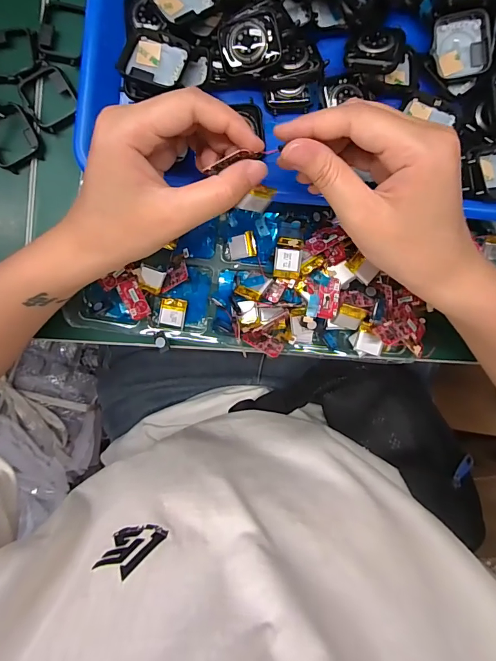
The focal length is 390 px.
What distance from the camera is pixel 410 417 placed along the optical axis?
39.9cm

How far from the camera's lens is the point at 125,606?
199mm

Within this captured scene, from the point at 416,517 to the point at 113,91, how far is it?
35.0cm

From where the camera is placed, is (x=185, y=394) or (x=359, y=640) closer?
(x=359, y=640)

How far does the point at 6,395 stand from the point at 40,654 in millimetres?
790

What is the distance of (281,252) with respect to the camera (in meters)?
0.263

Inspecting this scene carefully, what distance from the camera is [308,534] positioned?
0.250 m

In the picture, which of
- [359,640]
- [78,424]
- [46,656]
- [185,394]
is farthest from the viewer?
[78,424]

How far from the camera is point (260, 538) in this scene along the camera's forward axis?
9.53 inches

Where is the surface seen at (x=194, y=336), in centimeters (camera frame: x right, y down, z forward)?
(-3.9, 0.1, 29.0)

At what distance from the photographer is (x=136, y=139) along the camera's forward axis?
0.170 meters

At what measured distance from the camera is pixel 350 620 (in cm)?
20.6

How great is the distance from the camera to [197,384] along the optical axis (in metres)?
0.484

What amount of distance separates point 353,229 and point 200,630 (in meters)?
0.200

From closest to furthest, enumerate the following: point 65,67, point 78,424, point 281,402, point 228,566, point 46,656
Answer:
point 46,656
point 228,566
point 65,67
point 281,402
point 78,424

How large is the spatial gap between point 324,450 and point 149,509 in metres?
0.144

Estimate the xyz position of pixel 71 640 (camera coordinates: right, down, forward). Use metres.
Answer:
(-0.072, 0.124, 0.184)

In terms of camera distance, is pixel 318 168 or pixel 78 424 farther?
pixel 78 424

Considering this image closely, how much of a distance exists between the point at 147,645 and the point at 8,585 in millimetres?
78

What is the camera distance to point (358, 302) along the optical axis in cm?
27.6

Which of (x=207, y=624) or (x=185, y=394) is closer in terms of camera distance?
(x=207, y=624)

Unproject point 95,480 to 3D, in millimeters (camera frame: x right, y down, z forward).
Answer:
(-121, 114, 334)
